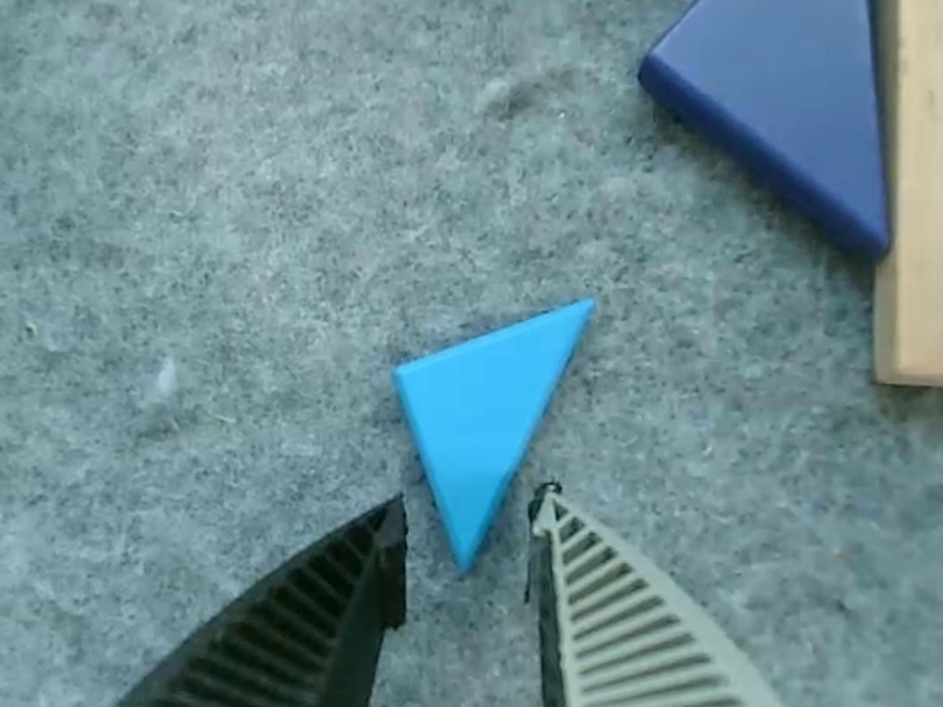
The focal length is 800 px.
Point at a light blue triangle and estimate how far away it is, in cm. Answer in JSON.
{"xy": [483, 407], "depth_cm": 12.7}
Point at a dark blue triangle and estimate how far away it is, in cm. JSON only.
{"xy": [792, 86], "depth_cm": 12.4}
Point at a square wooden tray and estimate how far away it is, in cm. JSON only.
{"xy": [935, 194], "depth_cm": 11.9}
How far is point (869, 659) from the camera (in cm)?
12.4
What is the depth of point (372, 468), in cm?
13.8
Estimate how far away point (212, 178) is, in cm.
14.6
